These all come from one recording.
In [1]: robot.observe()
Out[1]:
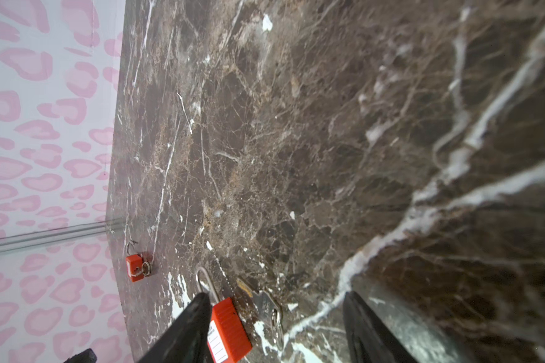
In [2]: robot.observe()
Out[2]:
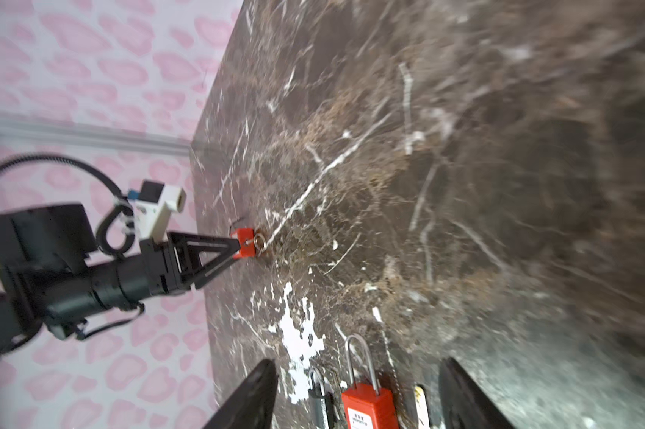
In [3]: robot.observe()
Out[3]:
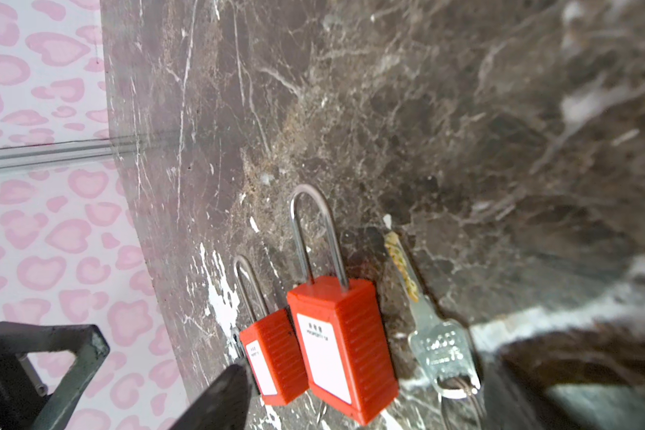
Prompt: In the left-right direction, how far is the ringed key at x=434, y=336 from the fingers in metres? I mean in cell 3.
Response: right: 0.025 meters

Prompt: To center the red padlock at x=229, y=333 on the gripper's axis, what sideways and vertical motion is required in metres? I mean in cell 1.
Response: left: 0.038 meters, then down: 0.097 meters

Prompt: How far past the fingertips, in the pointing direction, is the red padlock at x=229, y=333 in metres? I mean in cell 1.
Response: 0.044 meters

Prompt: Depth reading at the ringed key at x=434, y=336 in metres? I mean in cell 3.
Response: 0.112 meters

